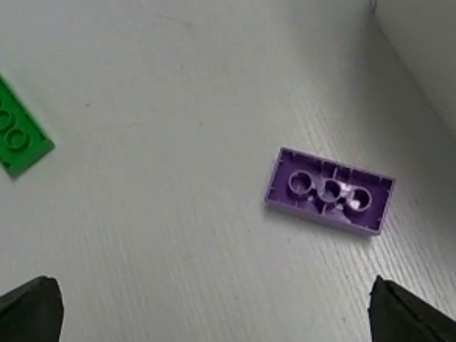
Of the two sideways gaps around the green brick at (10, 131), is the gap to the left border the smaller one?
yes

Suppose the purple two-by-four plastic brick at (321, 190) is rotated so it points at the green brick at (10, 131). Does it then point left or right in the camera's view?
left

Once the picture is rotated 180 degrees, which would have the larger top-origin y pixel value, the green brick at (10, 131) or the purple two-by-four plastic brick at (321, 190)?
the green brick

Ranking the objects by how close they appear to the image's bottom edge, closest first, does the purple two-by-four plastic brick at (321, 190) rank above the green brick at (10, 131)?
yes

